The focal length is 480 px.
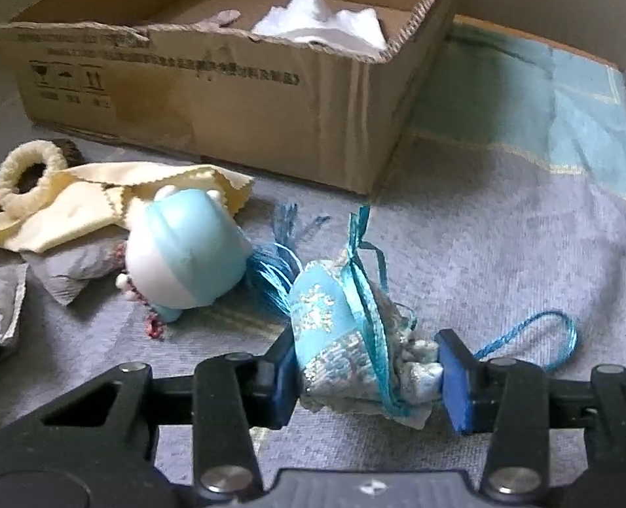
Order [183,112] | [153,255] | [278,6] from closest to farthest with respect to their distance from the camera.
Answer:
1. [153,255]
2. [183,112]
3. [278,6]

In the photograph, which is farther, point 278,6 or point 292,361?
point 278,6

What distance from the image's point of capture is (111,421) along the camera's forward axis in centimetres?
7.3

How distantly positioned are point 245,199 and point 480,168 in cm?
13.1

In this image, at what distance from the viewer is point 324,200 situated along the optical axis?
246 mm

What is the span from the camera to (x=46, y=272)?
0.198 metres

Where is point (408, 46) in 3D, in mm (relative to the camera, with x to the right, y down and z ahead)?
(44, -99, 215)

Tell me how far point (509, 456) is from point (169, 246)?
142 mm

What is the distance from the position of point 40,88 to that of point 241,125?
0.152m

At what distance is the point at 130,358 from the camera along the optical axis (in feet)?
0.617

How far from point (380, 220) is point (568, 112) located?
18.1 centimetres

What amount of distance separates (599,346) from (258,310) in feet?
0.490

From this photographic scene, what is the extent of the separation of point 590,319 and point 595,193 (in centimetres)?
9.2

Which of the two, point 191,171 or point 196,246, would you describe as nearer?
point 196,246

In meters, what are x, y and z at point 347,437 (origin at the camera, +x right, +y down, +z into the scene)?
(0.011, 0.066, 0.167)

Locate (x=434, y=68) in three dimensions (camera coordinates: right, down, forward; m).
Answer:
(0.088, -0.137, 0.334)

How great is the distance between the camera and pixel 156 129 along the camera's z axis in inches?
10.10

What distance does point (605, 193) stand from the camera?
0.246m

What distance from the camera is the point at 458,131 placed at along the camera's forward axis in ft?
0.934

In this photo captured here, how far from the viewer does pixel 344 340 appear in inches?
4.69

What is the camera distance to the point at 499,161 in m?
0.264

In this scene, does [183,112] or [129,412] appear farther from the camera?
[183,112]

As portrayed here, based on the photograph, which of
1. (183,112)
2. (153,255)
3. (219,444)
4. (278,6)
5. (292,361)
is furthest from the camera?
(278,6)
